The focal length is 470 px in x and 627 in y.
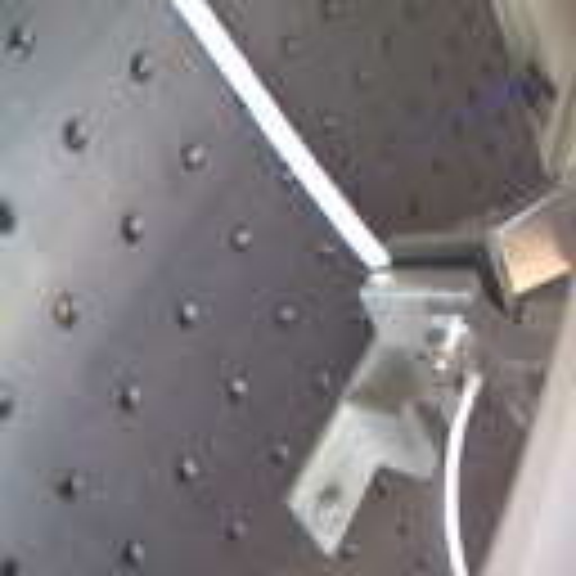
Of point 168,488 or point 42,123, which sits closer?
point 42,123

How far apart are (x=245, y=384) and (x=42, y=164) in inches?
3.02

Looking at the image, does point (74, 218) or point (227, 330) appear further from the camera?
point (227, 330)

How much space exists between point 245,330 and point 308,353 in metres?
0.026

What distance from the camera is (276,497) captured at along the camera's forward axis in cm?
15.2

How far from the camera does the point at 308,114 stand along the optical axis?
0.526ft

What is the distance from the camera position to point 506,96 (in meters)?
0.254

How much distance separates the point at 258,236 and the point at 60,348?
0.066m

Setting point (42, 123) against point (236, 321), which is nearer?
point (42, 123)

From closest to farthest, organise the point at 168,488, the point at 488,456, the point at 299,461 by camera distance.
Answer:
1. the point at 168,488
2. the point at 299,461
3. the point at 488,456

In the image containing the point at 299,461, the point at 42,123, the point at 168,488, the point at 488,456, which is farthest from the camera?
the point at 488,456

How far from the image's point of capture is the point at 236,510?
0.143 m

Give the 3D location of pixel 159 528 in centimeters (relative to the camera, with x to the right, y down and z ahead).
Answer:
(-3.6, 5.3, 12.7)

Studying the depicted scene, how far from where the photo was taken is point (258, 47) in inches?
5.82

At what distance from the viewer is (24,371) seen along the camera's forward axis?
0.346 feet

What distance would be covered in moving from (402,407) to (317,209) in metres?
0.058

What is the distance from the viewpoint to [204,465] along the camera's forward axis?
0.447ft

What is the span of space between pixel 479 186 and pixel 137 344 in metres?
0.185

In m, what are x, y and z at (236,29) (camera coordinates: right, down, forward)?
(-0.015, -0.062, 0.142)

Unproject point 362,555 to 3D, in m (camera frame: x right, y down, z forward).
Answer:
(0.032, 0.082, 0.178)

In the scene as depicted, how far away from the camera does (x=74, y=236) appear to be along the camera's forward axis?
4.47 inches

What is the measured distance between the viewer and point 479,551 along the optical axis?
0.778 ft
